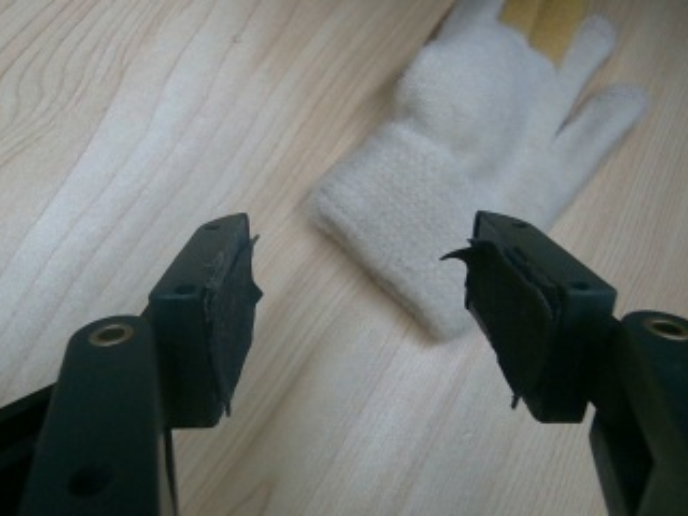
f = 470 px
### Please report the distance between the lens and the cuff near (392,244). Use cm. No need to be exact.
17

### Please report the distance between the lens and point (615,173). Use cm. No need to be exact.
22

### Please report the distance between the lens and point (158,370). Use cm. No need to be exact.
6

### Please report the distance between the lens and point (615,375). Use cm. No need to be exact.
7

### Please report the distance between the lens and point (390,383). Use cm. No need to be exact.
17

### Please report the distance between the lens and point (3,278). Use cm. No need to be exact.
15

